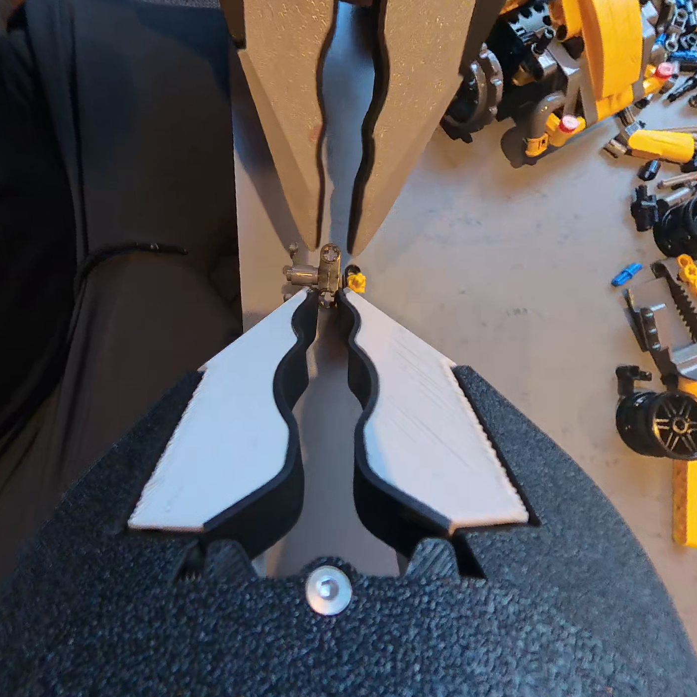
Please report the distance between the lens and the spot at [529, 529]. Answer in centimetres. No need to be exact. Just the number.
7
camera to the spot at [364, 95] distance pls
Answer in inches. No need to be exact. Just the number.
8
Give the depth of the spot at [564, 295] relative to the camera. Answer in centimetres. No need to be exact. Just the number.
21
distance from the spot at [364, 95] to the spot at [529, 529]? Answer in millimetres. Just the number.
218
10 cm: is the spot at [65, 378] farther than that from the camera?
Yes
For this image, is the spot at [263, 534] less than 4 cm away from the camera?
No
